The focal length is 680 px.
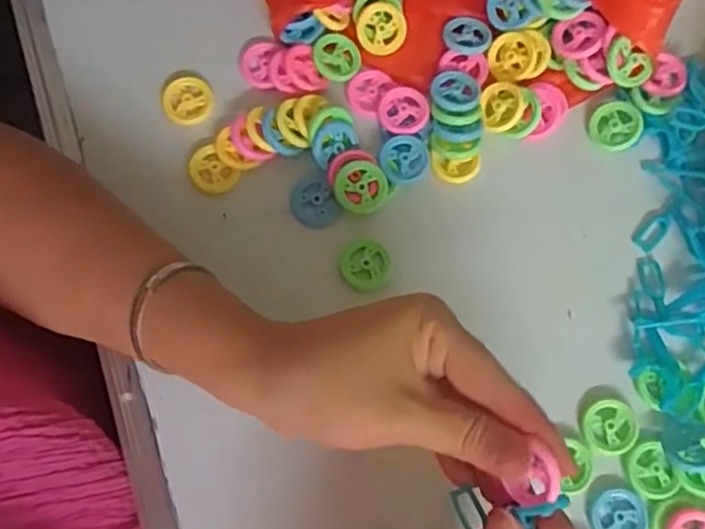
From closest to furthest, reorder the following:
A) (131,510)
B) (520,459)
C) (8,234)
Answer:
(520,459), (8,234), (131,510)

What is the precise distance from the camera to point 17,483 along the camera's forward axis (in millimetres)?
309

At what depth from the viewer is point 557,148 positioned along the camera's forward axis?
0.397m

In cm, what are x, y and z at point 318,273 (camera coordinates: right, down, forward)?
(-1.9, 0.5, 38.4)

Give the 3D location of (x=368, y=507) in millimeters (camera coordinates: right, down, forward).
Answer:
(9, 137, 385)

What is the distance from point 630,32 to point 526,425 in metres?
0.233

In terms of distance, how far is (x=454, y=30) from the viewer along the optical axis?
410 mm

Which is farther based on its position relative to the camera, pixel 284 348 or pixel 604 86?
pixel 604 86

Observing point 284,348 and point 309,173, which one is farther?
point 309,173

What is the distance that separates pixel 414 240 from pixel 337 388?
137mm

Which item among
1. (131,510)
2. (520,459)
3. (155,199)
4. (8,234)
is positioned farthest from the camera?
(155,199)

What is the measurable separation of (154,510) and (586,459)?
0.768 ft

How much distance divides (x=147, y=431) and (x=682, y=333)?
0.297 metres

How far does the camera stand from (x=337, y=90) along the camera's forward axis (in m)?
0.399

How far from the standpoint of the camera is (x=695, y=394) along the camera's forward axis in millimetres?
358

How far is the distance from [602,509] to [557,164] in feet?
0.626

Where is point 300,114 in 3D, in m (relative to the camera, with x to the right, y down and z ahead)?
(-0.030, -0.086, 0.391)

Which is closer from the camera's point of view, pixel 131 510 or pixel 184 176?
pixel 131 510

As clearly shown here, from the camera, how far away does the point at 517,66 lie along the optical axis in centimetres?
40.4

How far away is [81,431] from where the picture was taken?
1.091ft

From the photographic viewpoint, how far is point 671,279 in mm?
380

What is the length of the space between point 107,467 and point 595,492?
251 millimetres

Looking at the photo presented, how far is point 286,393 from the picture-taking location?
0.920 ft
